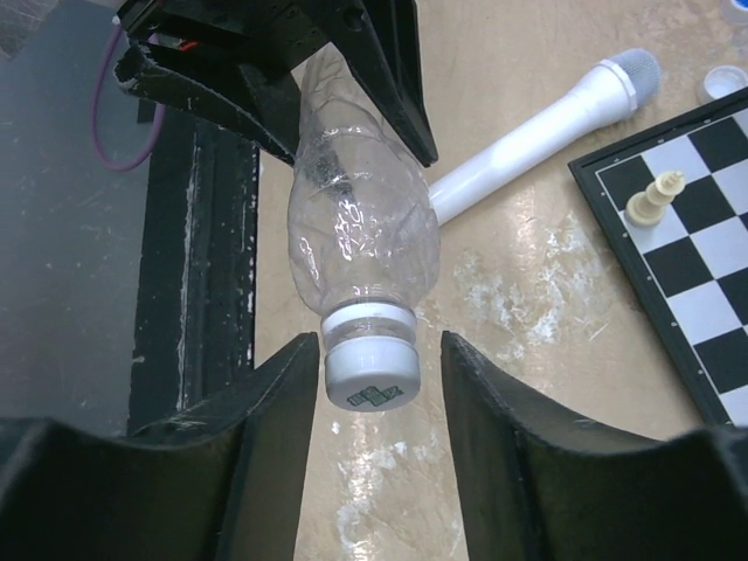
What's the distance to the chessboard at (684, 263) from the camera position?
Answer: It's roughly 0.324 metres from the lens.
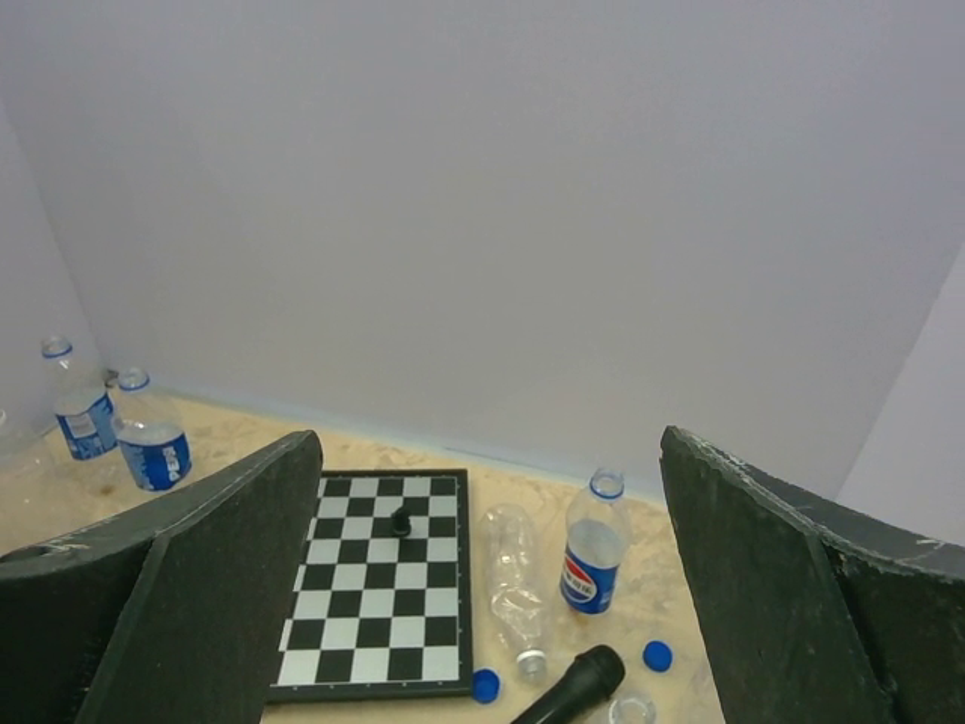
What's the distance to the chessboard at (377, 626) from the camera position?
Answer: It's roughly 0.634 metres from the lens.
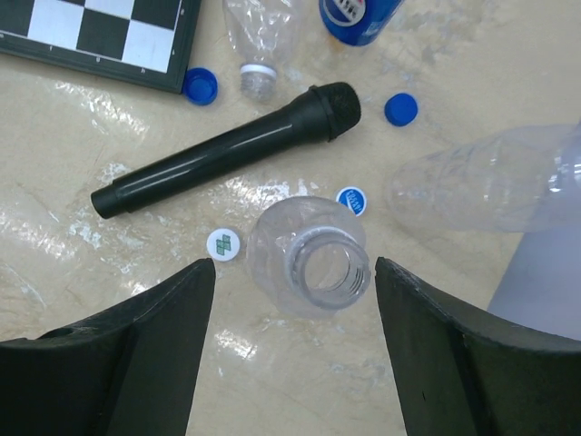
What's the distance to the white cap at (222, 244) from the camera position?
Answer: It's roughly 0.310 metres from the lens.
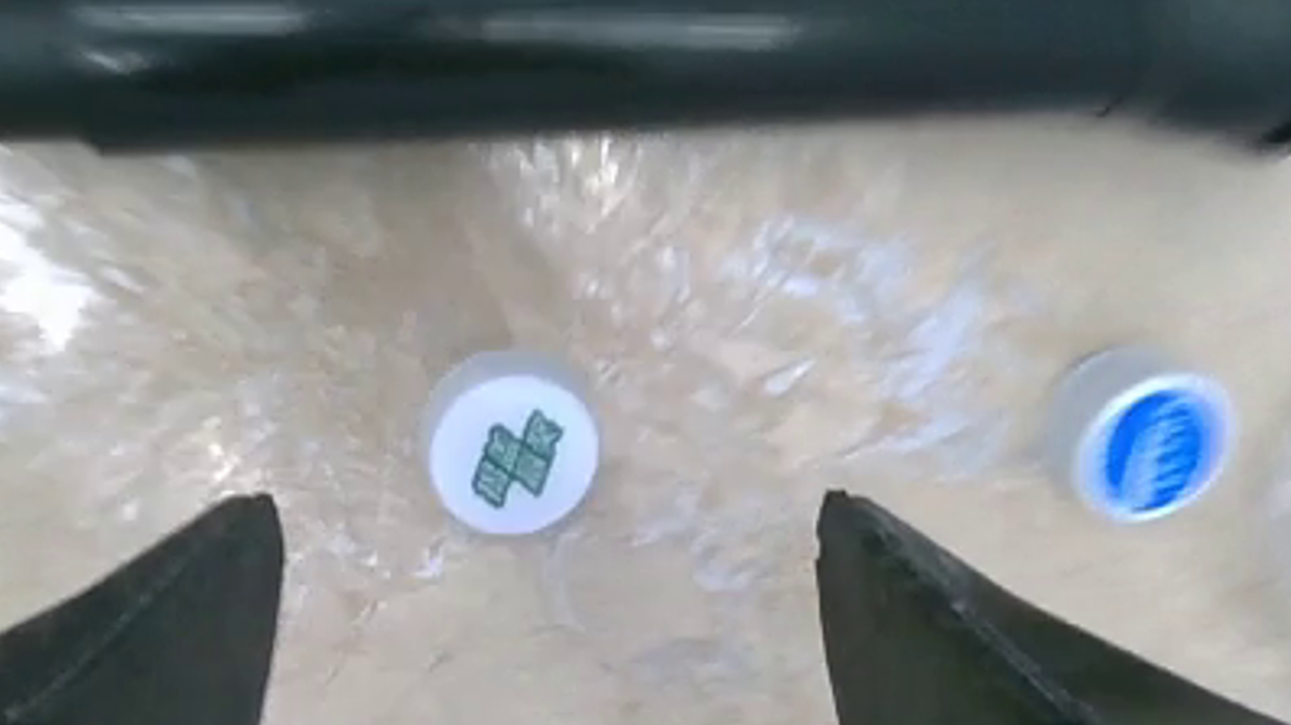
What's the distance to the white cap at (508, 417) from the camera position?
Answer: It's roughly 0.212 metres from the lens.
